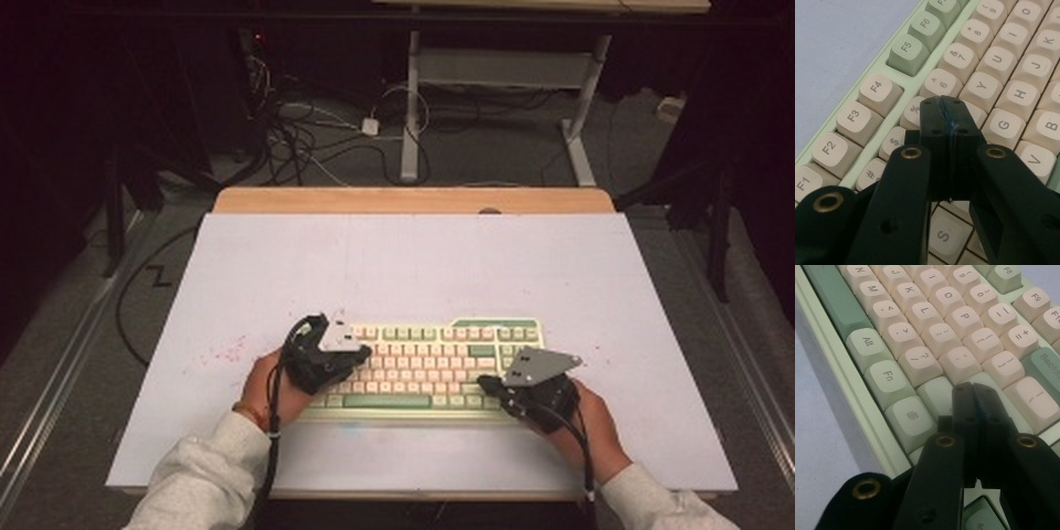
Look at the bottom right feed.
Determine the distance from point 899,302 to the Backspace key at 1053,378. [millimeters] Answer: 97 millimeters
Determine the distance from point 959,444 to point 1003,314. [millimeters] Answer: 96 millimeters
Determine the distance from point 1005,438 to point 879,378. [millimeters] Answer: 65 millimeters
Determine the distance from point 824,463 to point 1039,467. [millimeters] Answer: 101 millimeters
Compare the depth of point 824,463 and point 959,444. Which is farther? Answer: point 824,463
Depth-wise, point 1039,467 or the Backspace key at 1053,378: which comes first? Answer: point 1039,467
